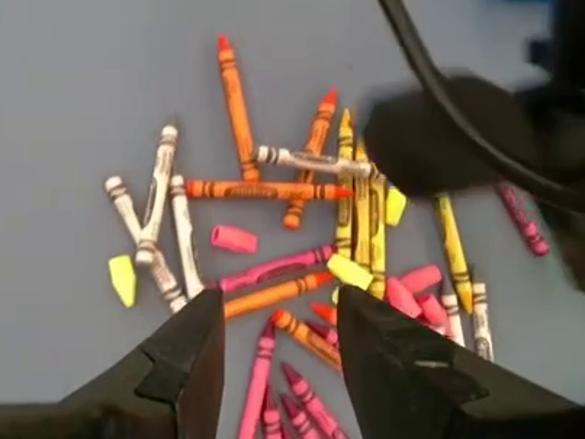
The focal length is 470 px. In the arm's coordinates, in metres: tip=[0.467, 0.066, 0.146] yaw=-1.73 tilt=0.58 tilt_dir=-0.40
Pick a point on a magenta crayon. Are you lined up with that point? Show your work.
Magenta crayon: at (267, 339)
Spot straight below the gripper: (209, 327)
Error right in the image ≈ 0.030 m
Error up in the image ≈ -0.005 m
Image right, in the arm's axes = (cos(yaw), sin(yaw)) = (cos(-1.73), sin(-1.73)) = (-0.159, -0.987)
Image up, in the arm's axes = (-sin(yaw), cos(yaw)) = (0.987, -0.159)
Move = error right × image right + error up × image up = 0.030 × (-0.159, -0.987) + (-0.005) × (0.987, -0.159) = (-0.010, -0.029) m
New position = tip + move = (0.467, 0.066) + (-0.010, -0.029) = (0.457, 0.037) m
Distance to move = √((-0.010)² + (-0.029)²) = 0.031 m
Lined up (within 0.02 m)? 0.031 ≥ 0.02, so no
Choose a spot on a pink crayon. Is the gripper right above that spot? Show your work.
Pink crayon: at (312, 258)
Spot straight below the gripper: (209, 327)
Error right in the image ≈ 0.056 m
Error up in the image ≈ 0.038 m
Image right, in the arm's axes = (cos(yaw), sin(yaw)) = (cos(-1.73), sin(-1.73)) = (-0.159, -0.987)
Image up, in the arm's axes = (-sin(yaw), cos(yaw)) = (0.987, -0.159)
Move = error right × image right + error up × image up = 0.056 × (-0.159, -0.987) + 0.038 × (0.987, -0.159) = (0.029, -0.061) m
New position = tip + move = (0.467, 0.066) + (0.029, -0.061) = (0.496, 0.005) m
Distance to move = √(0.029² + (-0.061)²) = 0.068 m
Lined up (within 0.02 m)? 0.068 ≥ 0.02, so no
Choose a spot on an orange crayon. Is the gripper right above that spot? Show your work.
Orange crayon: at (328, 105)
Spot straight below the gripper: (209, 327)
Error right in the image ≈ 0.068 m
Error up in the image ≈ 0.130 m
Image right, in the arm's axes = (cos(yaw), sin(yaw)) = (cos(-1.73), sin(-1.73)) = (-0.159, -0.987)
Image up, in the arm's axes = (-sin(yaw), cos(yaw)) = (0.987, -0.159)
Move = error right × image right + error up × image up = 0.068 × (-0.159, -0.987) + 0.130 × (0.987, -0.159) = (0.117, -0.088) m
New position = tip + move = (0.467, 0.066) + (0.117, -0.088) = (0.584, -0.022) m
Distance to move = √(0.117² + (-0.088)²) = 0.146 m
Lined up (within 0.02 m)? 0.146 ≥ 0.02, so no
